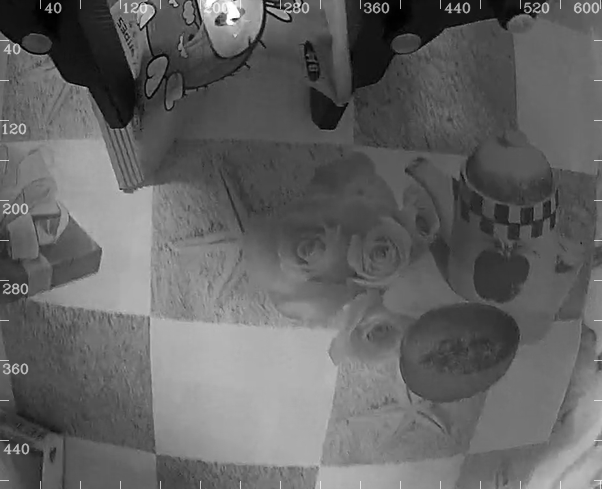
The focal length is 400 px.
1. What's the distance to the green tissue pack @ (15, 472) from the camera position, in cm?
Depth: 11.4 centimeters.
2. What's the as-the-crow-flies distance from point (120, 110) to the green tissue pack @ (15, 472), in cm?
Somewhere around 15.1 centimeters.
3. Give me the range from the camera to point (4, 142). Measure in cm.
Approximately 11.9 centimeters.
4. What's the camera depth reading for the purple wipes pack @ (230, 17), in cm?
The purple wipes pack @ (230, 17) sits about 8.6 centimeters away.
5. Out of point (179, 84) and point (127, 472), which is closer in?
That's point (179, 84).
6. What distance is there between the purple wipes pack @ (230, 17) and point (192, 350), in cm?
Roughly 10.9 centimeters in a straight line.
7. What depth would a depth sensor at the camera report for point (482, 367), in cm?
The depth is 14.6 centimeters.
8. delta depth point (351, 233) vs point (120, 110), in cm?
About 3.8 centimeters.
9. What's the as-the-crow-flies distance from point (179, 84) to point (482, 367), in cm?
Estimated: 15.0 centimeters.
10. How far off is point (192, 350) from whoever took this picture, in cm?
13.6 centimeters from the camera.
